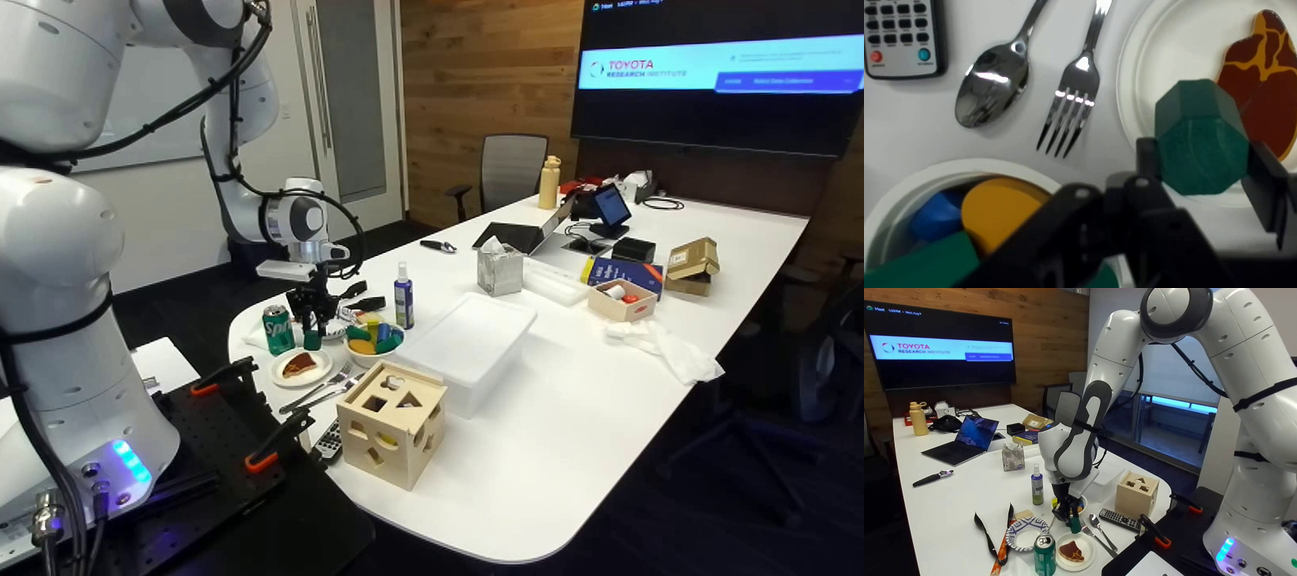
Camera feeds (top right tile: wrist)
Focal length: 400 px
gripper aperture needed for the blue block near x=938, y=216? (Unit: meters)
~0.028 metres
